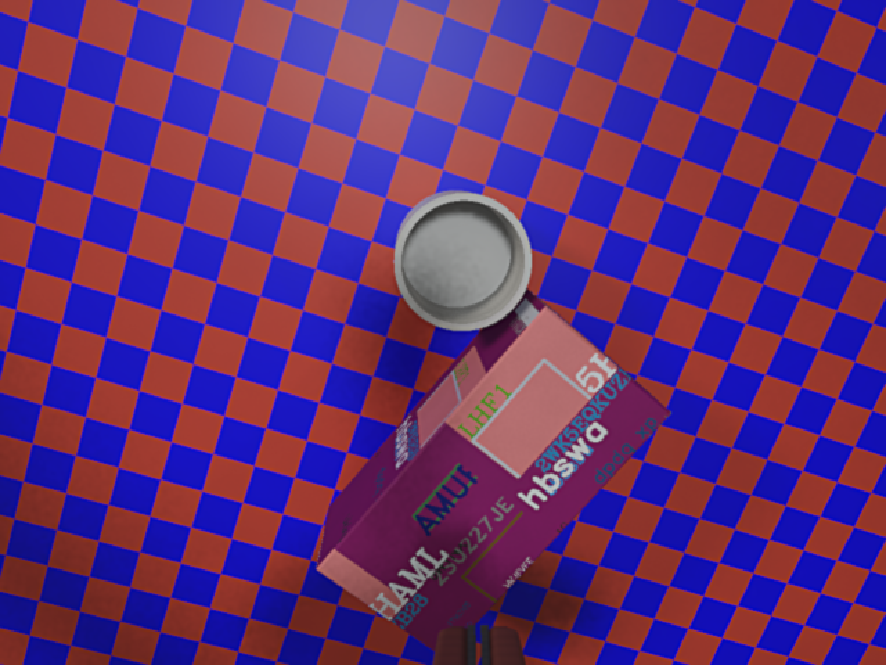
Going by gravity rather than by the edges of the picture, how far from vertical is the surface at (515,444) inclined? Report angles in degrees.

90°

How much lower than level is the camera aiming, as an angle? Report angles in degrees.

76°

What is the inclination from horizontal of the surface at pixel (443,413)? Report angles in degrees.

89°

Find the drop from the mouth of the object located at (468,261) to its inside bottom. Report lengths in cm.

2.8 cm

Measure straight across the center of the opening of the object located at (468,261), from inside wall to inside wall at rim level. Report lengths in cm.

3.9 cm

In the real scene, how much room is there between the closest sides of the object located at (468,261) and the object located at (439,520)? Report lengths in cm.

0.4 cm

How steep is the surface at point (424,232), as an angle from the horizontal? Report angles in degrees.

0°

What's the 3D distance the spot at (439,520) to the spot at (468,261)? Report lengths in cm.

8.9 cm

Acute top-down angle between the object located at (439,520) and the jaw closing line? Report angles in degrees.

48°

